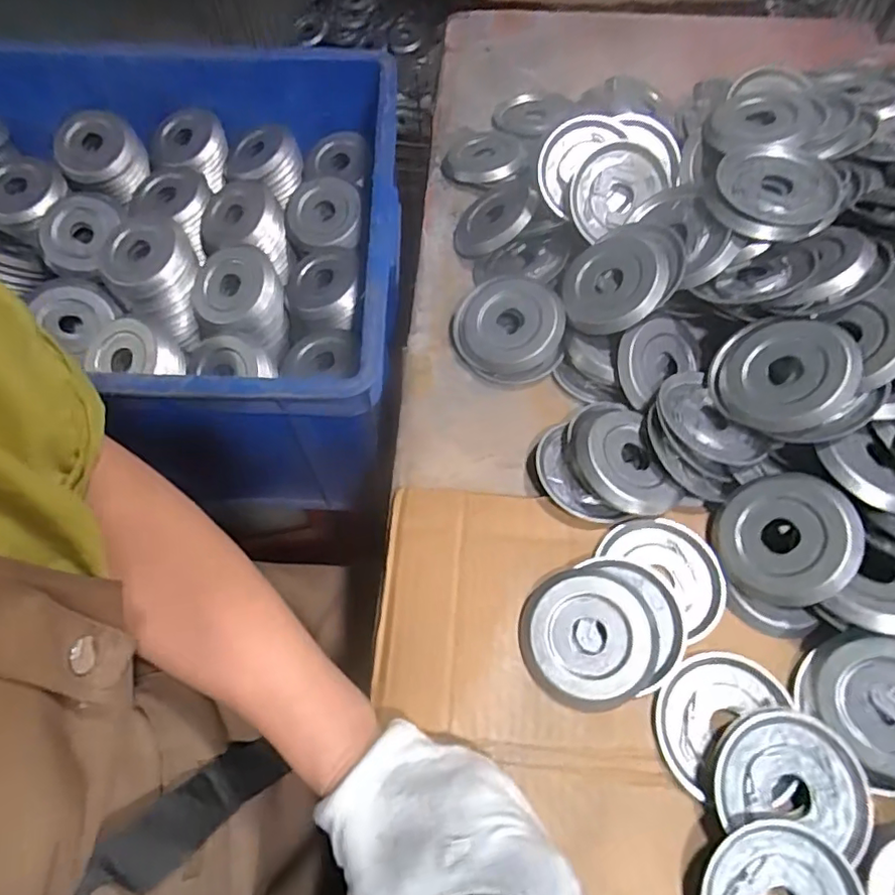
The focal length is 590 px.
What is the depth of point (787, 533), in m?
0.38
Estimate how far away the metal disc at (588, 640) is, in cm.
38.0
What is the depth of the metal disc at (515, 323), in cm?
48.4
